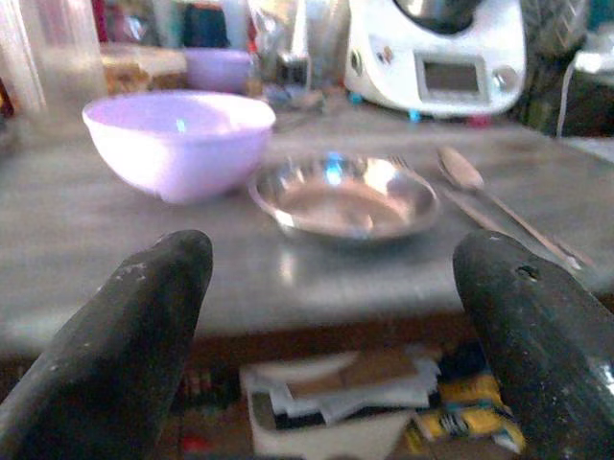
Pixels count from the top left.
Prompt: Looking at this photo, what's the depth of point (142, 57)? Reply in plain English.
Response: The camera is 51.5 centimeters from point (142, 57).

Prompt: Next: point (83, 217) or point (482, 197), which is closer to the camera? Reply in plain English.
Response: Point (83, 217), I think.

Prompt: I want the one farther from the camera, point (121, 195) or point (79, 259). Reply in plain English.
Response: That would be point (121, 195).

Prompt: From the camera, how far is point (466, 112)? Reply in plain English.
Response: Close to 58.8 centimeters.

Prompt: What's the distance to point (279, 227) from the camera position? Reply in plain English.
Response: Maybe 26.6 centimeters.

